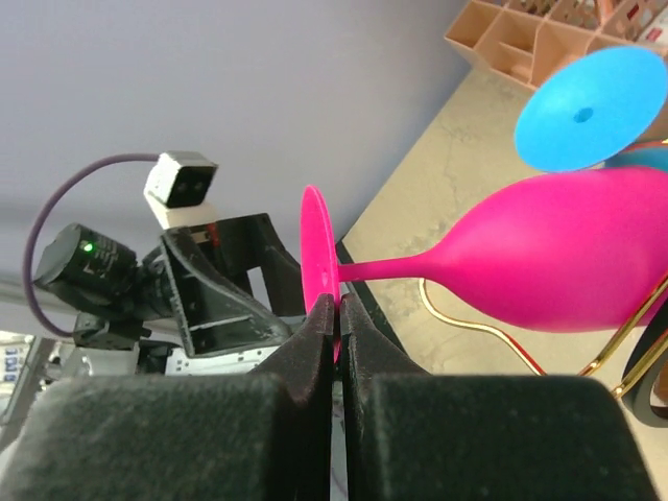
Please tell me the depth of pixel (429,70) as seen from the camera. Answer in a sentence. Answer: The estimated depth of pixel (429,70) from the camera is 704 mm.
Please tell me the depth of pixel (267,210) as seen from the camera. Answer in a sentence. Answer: The estimated depth of pixel (267,210) from the camera is 770 mm.
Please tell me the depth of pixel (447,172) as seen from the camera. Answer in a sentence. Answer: The estimated depth of pixel (447,172) from the camera is 659 mm.
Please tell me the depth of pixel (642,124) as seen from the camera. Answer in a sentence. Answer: The estimated depth of pixel (642,124) from the camera is 194 mm.
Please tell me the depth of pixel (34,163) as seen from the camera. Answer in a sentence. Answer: The estimated depth of pixel (34,163) from the camera is 586 mm.
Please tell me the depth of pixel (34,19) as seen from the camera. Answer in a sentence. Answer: The estimated depth of pixel (34,19) from the camera is 493 mm.
